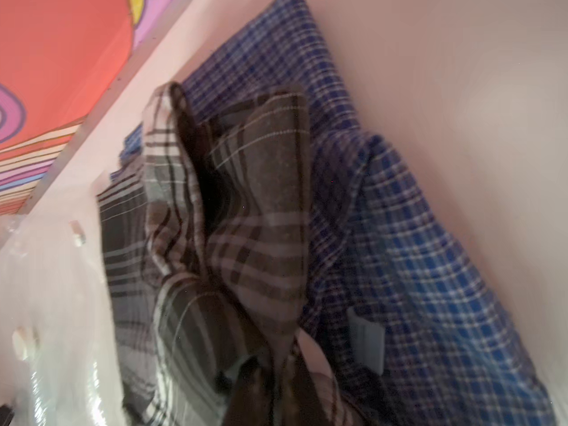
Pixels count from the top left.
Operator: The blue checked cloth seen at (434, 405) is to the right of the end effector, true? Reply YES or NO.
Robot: YES.
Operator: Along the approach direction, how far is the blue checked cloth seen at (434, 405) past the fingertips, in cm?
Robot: About 0.8 cm, forward only.
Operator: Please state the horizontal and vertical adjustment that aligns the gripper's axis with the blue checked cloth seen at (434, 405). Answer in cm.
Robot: It's 6.4 cm right and 4.2 cm down.
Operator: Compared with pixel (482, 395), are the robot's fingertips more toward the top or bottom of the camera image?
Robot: The robot's fingertips are nearer the top of the camera image than pixel (482, 395).
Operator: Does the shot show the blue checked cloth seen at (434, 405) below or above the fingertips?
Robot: In the shot, the blue checked cloth seen at (434, 405) is below the fingertips.
